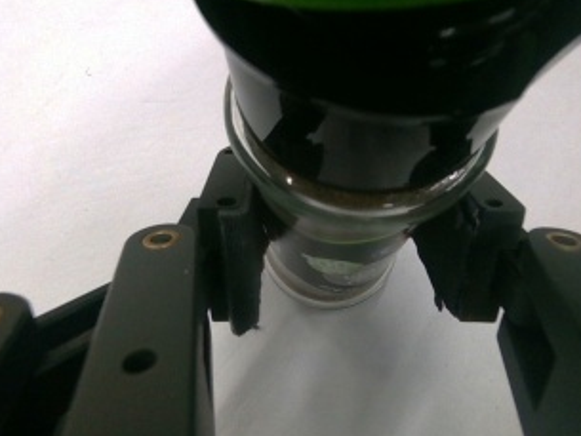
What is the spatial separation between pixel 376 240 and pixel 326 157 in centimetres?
2.4

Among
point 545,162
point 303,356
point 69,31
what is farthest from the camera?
point 69,31

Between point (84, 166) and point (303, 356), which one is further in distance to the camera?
point (84, 166)

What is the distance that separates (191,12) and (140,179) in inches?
3.12

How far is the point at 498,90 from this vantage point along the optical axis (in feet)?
0.118

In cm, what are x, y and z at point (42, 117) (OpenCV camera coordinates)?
(-9.1, -3.7, 15.7)

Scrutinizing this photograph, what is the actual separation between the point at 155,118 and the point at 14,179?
5.2 centimetres

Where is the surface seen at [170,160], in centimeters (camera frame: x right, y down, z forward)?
(-4.2, -2.0, 14.9)

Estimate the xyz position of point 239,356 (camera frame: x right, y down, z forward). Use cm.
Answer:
(-1.5, 4.1, 12.3)

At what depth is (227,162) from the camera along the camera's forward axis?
8.2 cm

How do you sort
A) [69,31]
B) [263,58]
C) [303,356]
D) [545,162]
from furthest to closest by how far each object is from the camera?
1. [69,31]
2. [545,162]
3. [303,356]
4. [263,58]

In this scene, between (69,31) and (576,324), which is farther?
(69,31)

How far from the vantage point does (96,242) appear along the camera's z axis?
0.138 metres

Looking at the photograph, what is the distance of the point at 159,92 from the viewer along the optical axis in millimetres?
160

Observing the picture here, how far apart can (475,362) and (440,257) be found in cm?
6.3

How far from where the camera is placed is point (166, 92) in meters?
0.160

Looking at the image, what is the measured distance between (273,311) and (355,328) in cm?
2.6

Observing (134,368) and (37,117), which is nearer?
(134,368)

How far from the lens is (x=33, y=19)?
0.174m

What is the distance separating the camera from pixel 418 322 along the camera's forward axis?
4.92 inches

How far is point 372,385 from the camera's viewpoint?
11.9cm

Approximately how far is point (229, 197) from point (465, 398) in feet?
0.312

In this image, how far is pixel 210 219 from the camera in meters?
0.066
